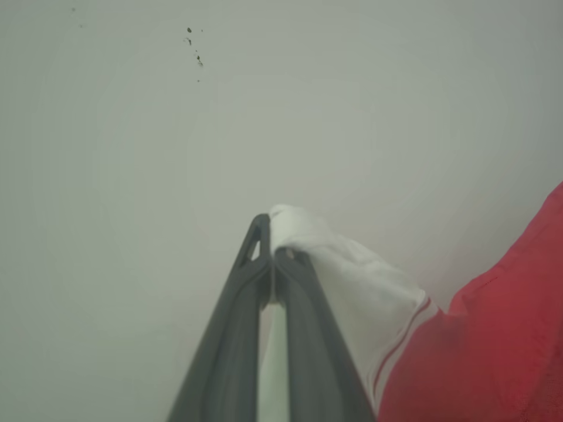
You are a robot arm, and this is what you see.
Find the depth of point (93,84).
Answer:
325 millimetres
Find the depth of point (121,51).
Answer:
325 millimetres
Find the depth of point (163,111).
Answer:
350 millimetres
